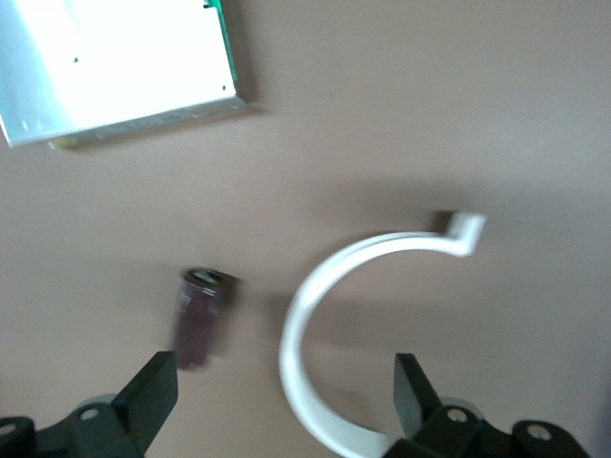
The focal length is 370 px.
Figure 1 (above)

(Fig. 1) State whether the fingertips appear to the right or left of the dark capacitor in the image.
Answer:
right
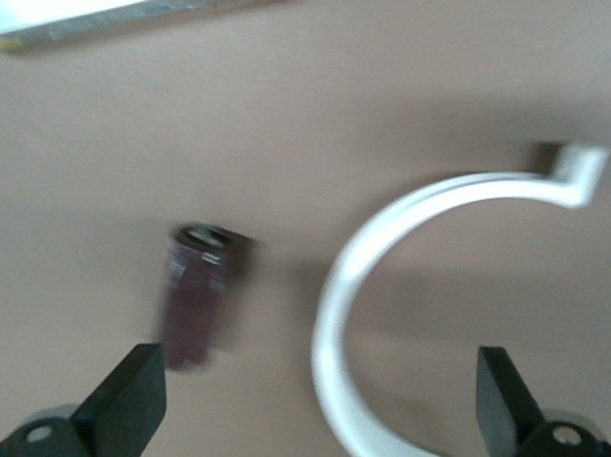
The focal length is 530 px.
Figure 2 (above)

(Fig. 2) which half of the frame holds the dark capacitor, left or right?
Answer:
left
